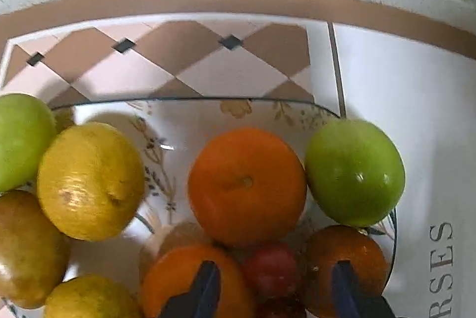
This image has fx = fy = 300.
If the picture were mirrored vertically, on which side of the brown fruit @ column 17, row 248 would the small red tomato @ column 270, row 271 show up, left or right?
Right.

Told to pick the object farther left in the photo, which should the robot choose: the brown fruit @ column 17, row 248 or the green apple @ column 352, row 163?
The brown fruit.

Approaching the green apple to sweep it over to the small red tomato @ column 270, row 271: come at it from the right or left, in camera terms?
Right.

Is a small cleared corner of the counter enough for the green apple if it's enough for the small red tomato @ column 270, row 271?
No.

